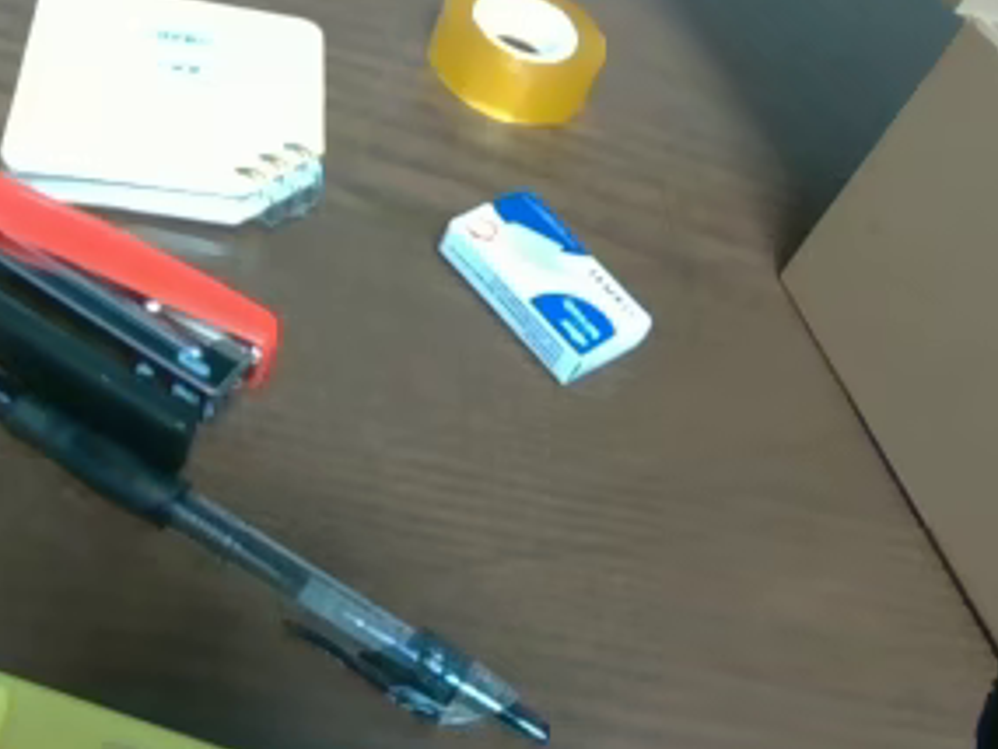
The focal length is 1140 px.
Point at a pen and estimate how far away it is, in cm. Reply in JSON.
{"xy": [299, 593], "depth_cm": 23.3}
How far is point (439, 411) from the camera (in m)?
0.280
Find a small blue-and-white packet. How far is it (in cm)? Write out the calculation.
Pixel: (541, 288)
Edge pixels: (472, 210), (615, 359)
Size in pixels = sqrt((615 - 472)**2 + (359 - 210)**2) = 207 px
Real size ~ 5.5 cm
Distance from the camera = focal length * real size / size in pixels = 1140 * 5.5 / 207 = 30.3 cm
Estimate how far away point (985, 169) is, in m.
0.273
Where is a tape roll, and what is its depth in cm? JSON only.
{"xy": [513, 47], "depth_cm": 36.2}
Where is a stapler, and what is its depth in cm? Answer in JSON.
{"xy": [50, 306], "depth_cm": 24.3}
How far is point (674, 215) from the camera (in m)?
0.358
